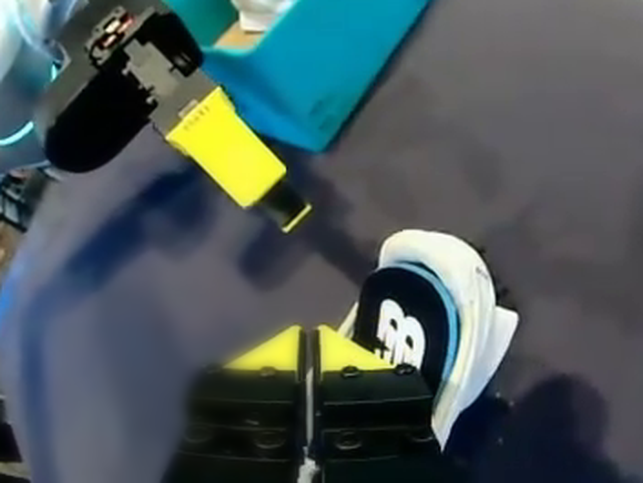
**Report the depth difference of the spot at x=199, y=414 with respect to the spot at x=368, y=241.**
Roughly -23.9 cm

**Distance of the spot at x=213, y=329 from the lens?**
Roughly 35.0 cm

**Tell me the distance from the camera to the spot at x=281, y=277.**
Roughly 34.0 cm

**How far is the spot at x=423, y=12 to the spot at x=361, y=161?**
Roughly 22.7 cm

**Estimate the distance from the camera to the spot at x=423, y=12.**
Roughly 39.8 cm

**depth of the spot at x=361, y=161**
Roughly 35.2 cm

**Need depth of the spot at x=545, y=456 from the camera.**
Roughly 19.2 cm

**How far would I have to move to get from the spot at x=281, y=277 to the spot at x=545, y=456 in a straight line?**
Roughly 26.0 cm

